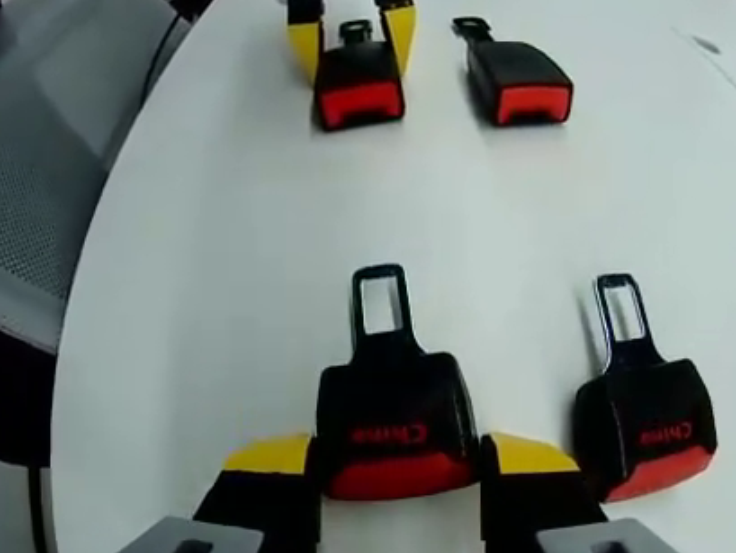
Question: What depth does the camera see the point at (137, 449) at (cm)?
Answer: 13.4 centimetres.

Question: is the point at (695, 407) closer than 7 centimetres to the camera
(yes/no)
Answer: No.

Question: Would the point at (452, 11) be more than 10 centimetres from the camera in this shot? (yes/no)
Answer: Yes.

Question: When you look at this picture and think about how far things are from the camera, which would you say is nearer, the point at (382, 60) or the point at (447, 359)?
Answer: The point at (447, 359).

